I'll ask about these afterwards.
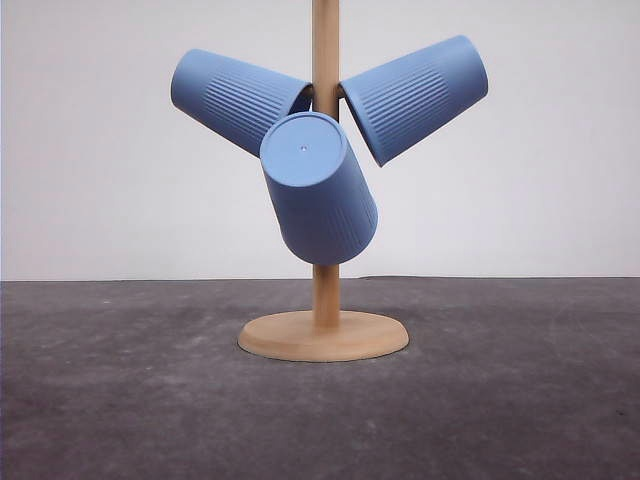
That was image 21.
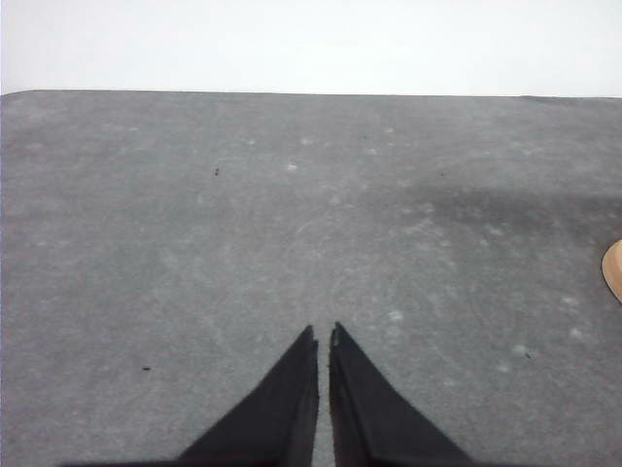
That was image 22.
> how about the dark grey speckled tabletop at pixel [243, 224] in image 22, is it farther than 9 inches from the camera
Yes
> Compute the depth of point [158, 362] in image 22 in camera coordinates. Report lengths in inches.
10.0 inches
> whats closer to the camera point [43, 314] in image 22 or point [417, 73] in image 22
Point [43, 314] in image 22
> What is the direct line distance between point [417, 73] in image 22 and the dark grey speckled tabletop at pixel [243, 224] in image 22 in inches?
17.9 inches
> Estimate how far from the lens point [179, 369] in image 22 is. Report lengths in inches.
9.9 inches
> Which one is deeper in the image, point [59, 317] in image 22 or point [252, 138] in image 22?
Point [252, 138] in image 22
